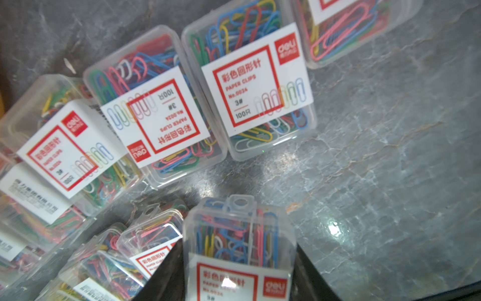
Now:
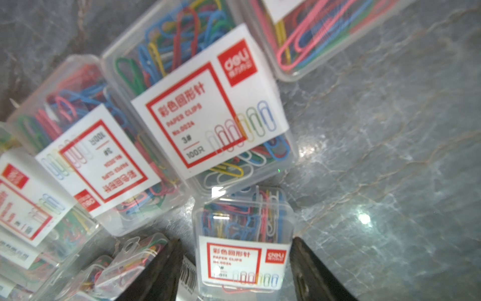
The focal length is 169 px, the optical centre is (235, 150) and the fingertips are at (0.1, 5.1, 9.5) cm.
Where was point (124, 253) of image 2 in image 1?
[145, 216]
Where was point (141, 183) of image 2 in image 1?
[193, 136]
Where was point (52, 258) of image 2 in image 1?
[79, 214]
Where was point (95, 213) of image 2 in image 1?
[143, 163]
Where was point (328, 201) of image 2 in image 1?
[326, 174]
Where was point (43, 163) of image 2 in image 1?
[107, 113]
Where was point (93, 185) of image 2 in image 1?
[149, 136]
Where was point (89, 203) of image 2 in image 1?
[140, 154]
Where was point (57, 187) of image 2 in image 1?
[111, 138]
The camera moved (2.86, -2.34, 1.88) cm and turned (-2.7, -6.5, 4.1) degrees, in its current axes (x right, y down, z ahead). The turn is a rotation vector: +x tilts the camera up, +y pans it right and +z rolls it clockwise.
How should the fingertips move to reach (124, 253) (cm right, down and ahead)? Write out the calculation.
Match in image 1: (145, 216)
Lens distortion: small
Corrected for the turn = (145, 216) rotated by (2.7, 6.5, -4.1) degrees = (174, 209)
Shift in x = 174 - 124 = 50 px
Pixels from centre = 174 - 235 = -61 px
Depth = (focal length * move right - pixels from centre * move ahead) / shift = (169 * 2.86 - (-61) * 1.88) / 50 = (483.34 - (-114.68)) / 50 = 598.02 / 50 = 12.0 cm
Right of the camera ≈ -7.9 cm
Down from the camera ≈ 6.9 cm
Offset = (right, down, depth) - fingertips = (-7.9, 6.9, 12.0) - (0.1, 5.1, 9.5) = (-8.0, 1.8, 2.5) cm
Between the fingers? no
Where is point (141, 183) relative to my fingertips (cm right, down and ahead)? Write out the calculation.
Match in image 1: (193, 136)
Lens distortion: small
Corrected for the turn = (193, 136) rotated by (2.7, 6.5, -4.1) degrees = (212, 131)
Shift in x = 212 - 141 = 71 px
Pixels from centre = 212 - 235 = -23 px
Depth = (focal length * move right - pixels from centre * move ahead) / shift = (169 * 2.86 - (-23) * 1.88) / 71 = (483.34 - (-43.24)) / 71 = 526.58 / 71 = 7.4 cm
Right of the camera = (x - centre x) * depth / focal length = (141 - 235) * 7.4 / 169 = -4.1 cm
Down from the camera = (y - centre y) * depth / focal length = (183 - 150) * 7.4 / 169 = 1.4 cm
Offset = (right, down, depth) - fingertips = (-4.1, 1.4, 7.4) - (0.1, 5.1, 9.5) = (-4.2, -3.7, -2.1) cm
Between the fingers? no
